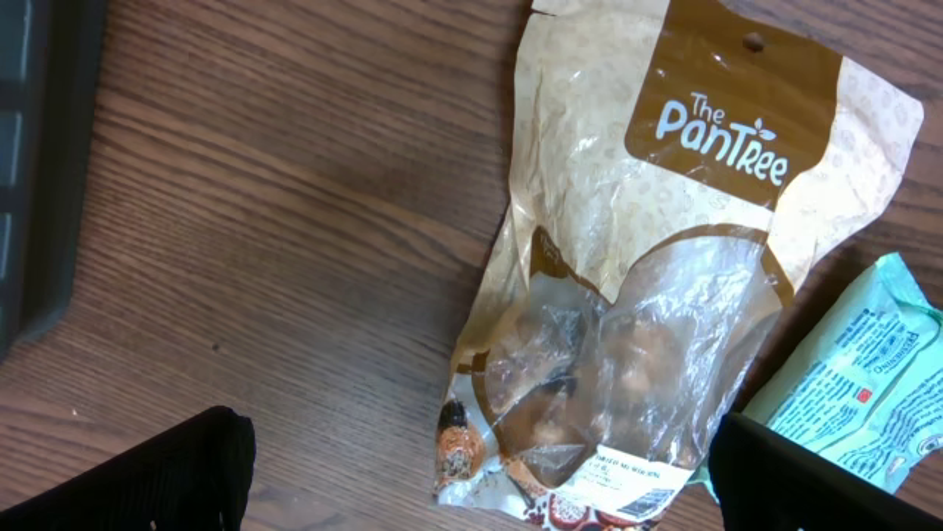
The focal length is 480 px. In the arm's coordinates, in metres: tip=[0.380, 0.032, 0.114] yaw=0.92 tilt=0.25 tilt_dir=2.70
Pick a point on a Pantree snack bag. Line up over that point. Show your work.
Pantree snack bag: at (715, 139)
Going straight down, the gripper lands at: (485, 287)
Gap right in the picture ~ 0.076 m
Gap up in the picture ~ 0.062 m
Picture right, in the arm's axes = (cos(yaw), sin(yaw)) = (cos(0.92), sin(0.92)) = (0.606, 0.796)
Picture up, in the arm's axes = (-sin(yaw), cos(yaw)) = (-0.796, 0.606)
Move = gap right * picture right + gap up * picture up = 0.076 * (0.606, 0.796) + 0.062 * (-0.796, 0.606) = (-0.003, 0.098) m
New position = tip + move = (0.380, 0.032) + (-0.003, 0.098) = (0.377, 0.130) m
Distance to move = sqrt((-0.003)**2 + 0.098**2) = 0.098 m
Lined up already (within 0.02 m)? 0.098 >= 0.02, so no
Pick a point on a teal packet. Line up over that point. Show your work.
Teal packet: at (849, 400)
Going straight down, the gripper lands at: (485, 287)
Gap right in the picture ~ 0.146 m
Gap up in the picture ~ -0.036 m
Picture right, in the arm's axes = (cos(yaw), sin(yaw)) = (cos(0.92), sin(0.92)) = (0.606, 0.796)
Picture up, in the arm's axes = (-sin(yaw), cos(yaw)) = (-0.796, 0.606)
Move = gap right * picture right + gap up * picture up = 0.146 * (0.606, 0.796) + (-0.036) * (-0.796, 0.606) = (0.117, 0.094) m
New position = tip + move = (0.380, 0.032) + (0.117, 0.094) = (0.497, 0.126) m
Distance to move = sqrt(0.117**2 + 0.094**2) = 0.150 m
Lined up already (within 0.02 m)? 0.150 >= 0.02, so no
